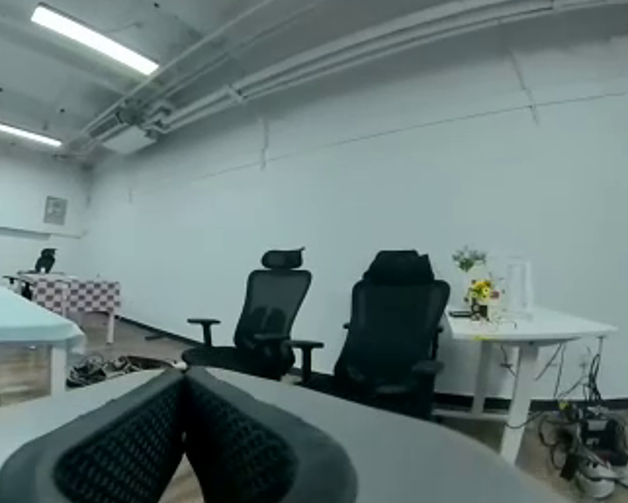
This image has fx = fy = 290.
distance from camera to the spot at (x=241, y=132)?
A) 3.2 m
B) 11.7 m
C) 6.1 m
A) 3.2 m
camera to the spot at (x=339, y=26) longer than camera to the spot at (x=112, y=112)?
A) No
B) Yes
A) No
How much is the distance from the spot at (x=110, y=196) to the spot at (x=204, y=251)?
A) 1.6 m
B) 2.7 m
B) 2.7 m
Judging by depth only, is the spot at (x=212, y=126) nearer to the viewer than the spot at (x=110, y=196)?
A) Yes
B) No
A) Yes
